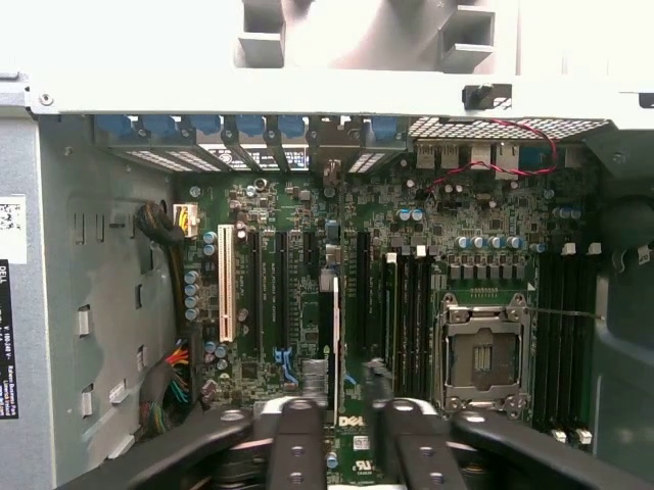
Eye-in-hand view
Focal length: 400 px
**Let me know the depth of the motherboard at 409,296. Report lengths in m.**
0.307 meters

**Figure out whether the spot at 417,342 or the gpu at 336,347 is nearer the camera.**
the gpu at 336,347

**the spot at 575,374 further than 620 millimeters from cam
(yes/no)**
no

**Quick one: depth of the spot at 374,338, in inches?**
12.2 inches

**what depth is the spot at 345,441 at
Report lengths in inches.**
12.4 inches

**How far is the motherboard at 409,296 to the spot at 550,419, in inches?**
6.0 inches

